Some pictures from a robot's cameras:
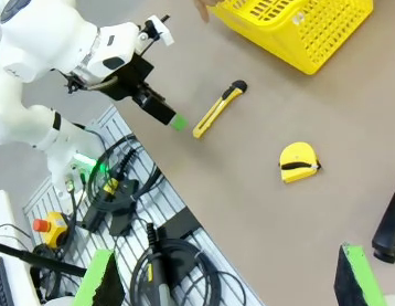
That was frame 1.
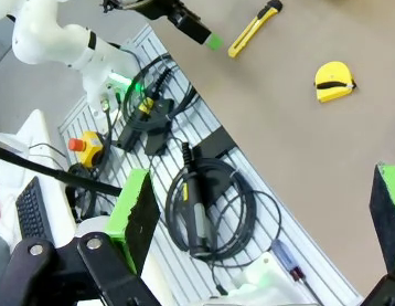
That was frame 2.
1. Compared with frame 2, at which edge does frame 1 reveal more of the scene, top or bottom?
Top.
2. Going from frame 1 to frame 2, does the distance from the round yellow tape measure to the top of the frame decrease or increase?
Decrease.
